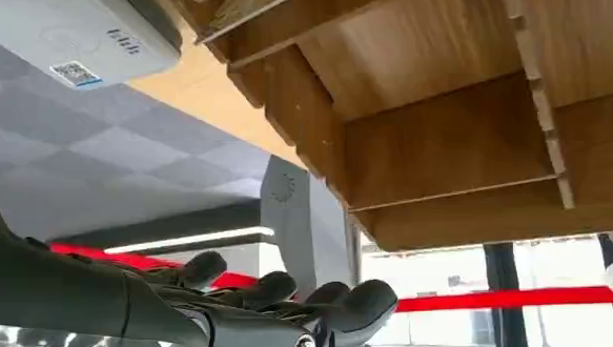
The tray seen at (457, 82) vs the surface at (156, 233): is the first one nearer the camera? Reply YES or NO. YES.
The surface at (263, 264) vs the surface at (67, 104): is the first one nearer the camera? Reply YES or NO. NO.
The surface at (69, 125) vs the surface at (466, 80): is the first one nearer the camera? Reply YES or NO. NO.
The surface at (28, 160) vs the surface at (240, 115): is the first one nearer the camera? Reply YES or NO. NO.
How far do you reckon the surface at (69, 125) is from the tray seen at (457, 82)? 2.28 m.
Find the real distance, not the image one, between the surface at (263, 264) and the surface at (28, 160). 1.72 m.
